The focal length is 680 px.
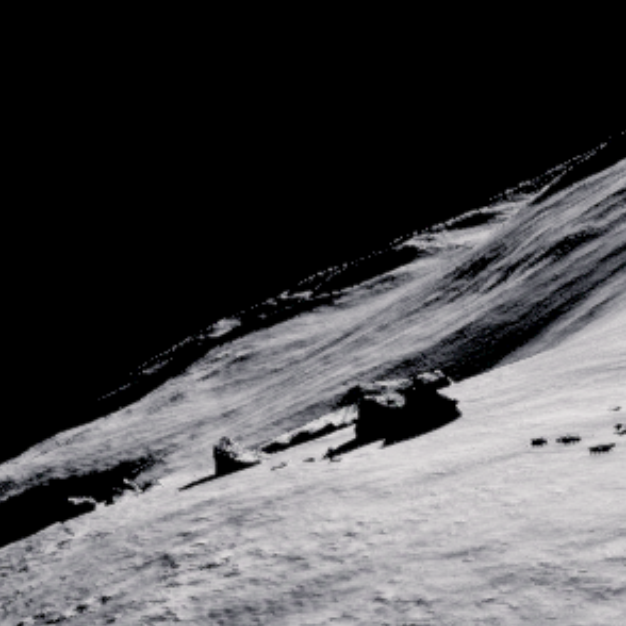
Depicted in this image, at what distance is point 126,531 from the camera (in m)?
33.7

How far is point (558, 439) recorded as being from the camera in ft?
71.6

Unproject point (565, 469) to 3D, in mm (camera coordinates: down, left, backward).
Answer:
(4357, -6870, -17739)

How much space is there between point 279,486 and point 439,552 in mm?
16635

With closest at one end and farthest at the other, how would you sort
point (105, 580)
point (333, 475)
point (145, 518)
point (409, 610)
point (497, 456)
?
point (409, 610) < point (497, 456) < point (105, 580) < point (333, 475) < point (145, 518)

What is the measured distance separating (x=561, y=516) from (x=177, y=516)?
2248 centimetres

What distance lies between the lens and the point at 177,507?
34761 millimetres

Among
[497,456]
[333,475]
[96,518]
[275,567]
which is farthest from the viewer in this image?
[96,518]

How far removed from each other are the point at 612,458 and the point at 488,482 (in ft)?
11.2

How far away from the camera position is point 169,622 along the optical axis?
1725cm

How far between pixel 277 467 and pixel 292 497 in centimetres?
1157

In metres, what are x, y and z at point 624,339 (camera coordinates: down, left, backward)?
(2.40, -22.98, -49.71)

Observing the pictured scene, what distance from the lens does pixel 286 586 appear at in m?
16.1

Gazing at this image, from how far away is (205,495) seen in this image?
35988 millimetres

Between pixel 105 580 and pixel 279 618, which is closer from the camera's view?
pixel 279 618

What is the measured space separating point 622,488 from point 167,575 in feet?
49.1

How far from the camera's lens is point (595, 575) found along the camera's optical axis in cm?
1053

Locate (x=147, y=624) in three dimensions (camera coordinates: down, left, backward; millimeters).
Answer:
(8806, 4641, -17897)

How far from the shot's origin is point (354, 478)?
86.2ft

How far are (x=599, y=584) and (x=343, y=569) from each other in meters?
6.93

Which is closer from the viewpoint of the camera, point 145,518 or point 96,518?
point 145,518

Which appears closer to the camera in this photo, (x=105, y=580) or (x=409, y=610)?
(x=409, y=610)

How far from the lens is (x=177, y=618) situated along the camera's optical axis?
17.3 metres
